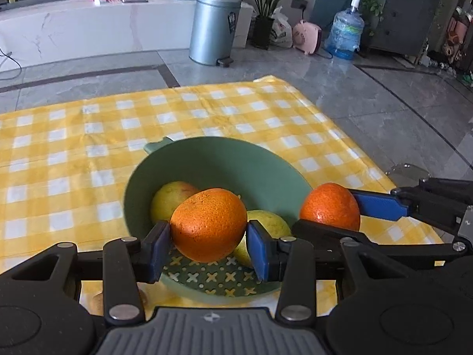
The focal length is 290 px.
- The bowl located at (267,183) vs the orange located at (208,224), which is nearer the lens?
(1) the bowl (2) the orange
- (2)
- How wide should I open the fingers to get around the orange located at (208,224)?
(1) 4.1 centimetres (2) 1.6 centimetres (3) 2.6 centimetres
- (1)
